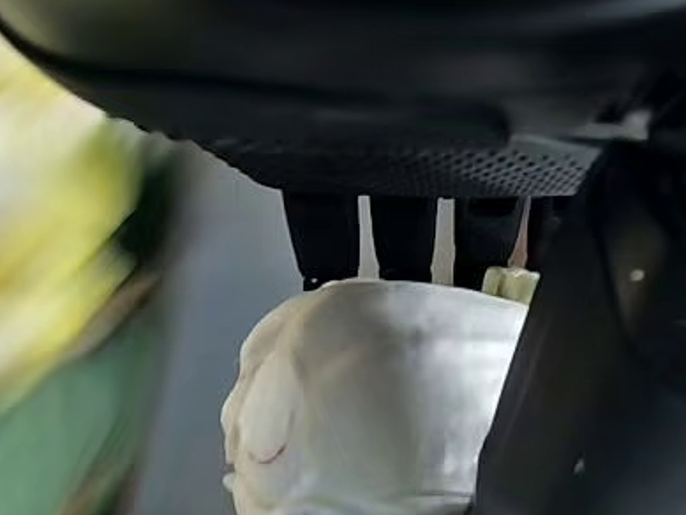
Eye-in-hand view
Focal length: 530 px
1. How far off is the surface at (466, 427) from whoever took this picture? (Unit: centimeters) Format: JSON
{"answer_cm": 8.6}
2. What's the range from the camera to the surface at (469, 415)? (Unit: centimeters) Format: JSON
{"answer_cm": 8.7}
3. For the surface at (335, 249) and the surface at (471, 478), whose distance to the camera is larger? Format: JSON
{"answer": "surface at (335, 249)"}
4. Which of the surface at (434, 447) or the surface at (586, 74) is the shorter distance from the camera? Format: JSON
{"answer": "surface at (586, 74)"}
5. Could you estimate how far the surface at (439, 408) is from the camera? (Unit: centimeters) Format: JSON
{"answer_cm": 8.8}
